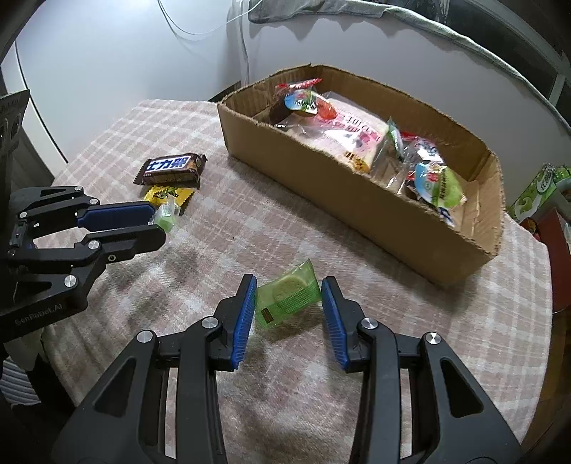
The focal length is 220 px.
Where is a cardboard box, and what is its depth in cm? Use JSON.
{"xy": [443, 253], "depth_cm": 11.5}
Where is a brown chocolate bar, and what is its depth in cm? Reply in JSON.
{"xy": [185, 168], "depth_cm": 19.0}
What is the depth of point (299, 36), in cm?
45.9
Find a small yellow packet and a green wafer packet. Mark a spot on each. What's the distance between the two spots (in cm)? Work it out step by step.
Small yellow packet: at (157, 193), depth ~ 18.6 cm
Green wafer packet: at (294, 290), depth ~ 11.7 cm
Gap in the image plane ~ 14.5 cm
Depth gap = 18.6 - 11.7 = 6.9 cm
Distance = sqrt(gap in the image plane**2 + depth gap**2) = sqrt(14.5**2 + 6.9**2) = 16.1 cm
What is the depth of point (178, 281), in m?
0.150
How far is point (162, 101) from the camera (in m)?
0.324
